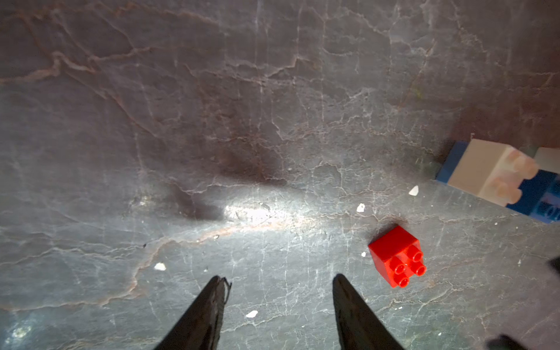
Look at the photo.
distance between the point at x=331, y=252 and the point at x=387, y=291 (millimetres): 87
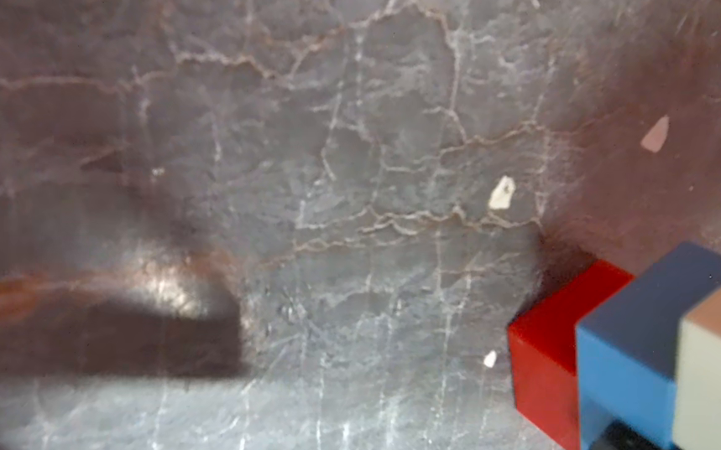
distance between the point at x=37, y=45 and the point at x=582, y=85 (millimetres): 108
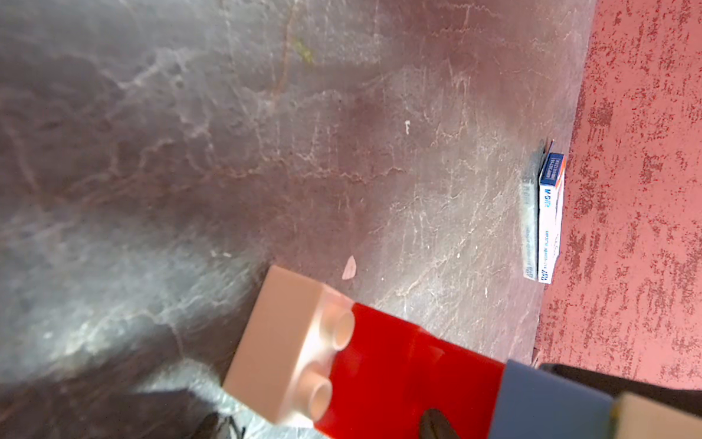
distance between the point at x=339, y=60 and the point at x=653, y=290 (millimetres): 748
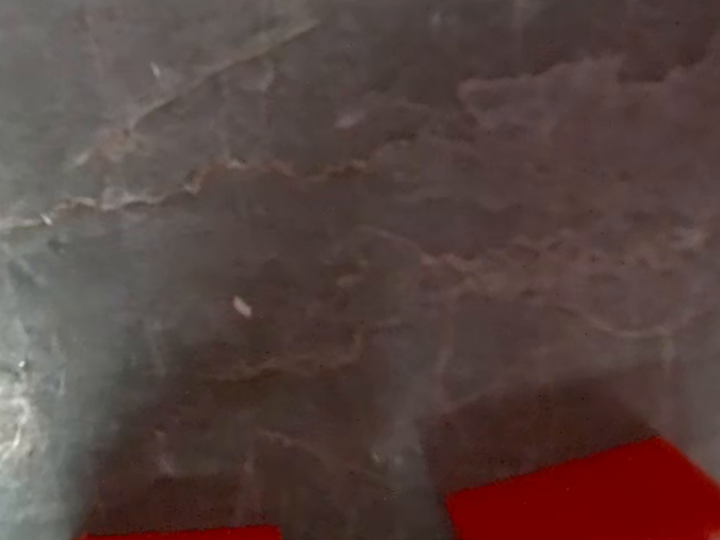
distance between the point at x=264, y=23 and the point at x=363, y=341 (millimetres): 43
